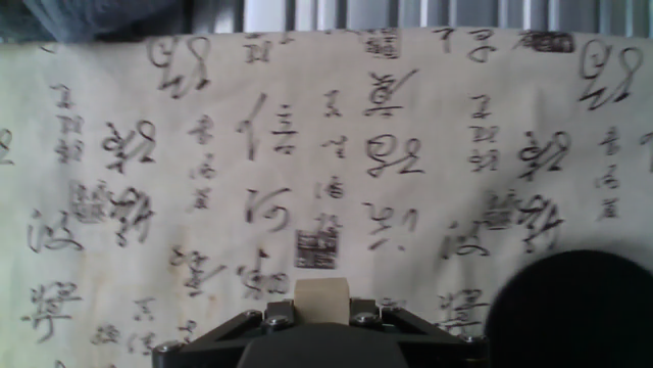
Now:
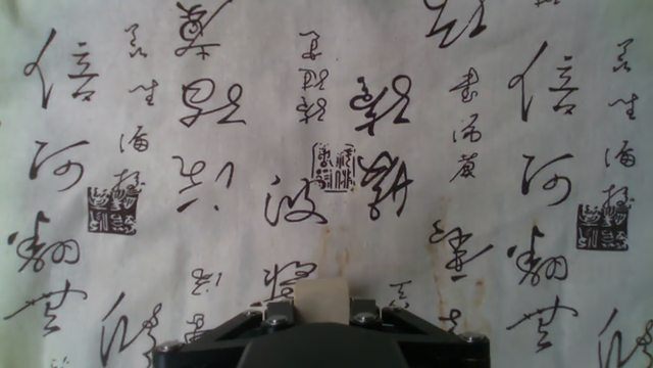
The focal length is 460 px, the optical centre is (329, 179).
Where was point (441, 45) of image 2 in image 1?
[173, 96]
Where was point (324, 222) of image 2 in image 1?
[81, 249]
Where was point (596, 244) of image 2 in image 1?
[312, 263]
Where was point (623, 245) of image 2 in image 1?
[333, 264]
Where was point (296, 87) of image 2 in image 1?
[54, 131]
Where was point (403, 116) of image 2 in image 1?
[149, 155]
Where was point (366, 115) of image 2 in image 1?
[117, 155]
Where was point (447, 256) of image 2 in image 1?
[186, 275]
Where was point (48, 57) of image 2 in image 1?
out of view
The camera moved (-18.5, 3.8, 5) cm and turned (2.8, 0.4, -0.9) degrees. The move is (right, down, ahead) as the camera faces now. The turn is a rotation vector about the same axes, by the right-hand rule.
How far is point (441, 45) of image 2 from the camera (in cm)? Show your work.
Match in image 1: (173, 96)
Lens distortion: small
Without the rotation = (173, 96) rotated by (-2.8, -0.4, 0.9) degrees = (172, 116)
Shift in x = 172 - 441 = -269 px
Pixels from centre = 172 - 329 = -157 px
Depth = (focal length * move right - pixels from centre * move ahead) / shift = (460 * (-18.5) - (-157) * 5) / (-269) = (-8510 - (-785)) / (-269) = -7725 / (-269) = 28.7 cm
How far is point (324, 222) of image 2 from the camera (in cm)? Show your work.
Match in image 1: (81, 249)
Lens distortion: small
Without the rotation = (81, 249) rotated by (-2.8, -0.4, 0.9) degrees = (73, 269)
Shift in x = 73 - 324 = -251 px
Pixels from centre = 73 - 329 = -256 px
Depth = (focal length * move right - pixels from centre * move ahead) / shift = (460 * (-18.5) - (-256) * 5) / (-251) = (-8510 - (-1280)) / (-251) = -7230 / (-251) = 28.8 cm
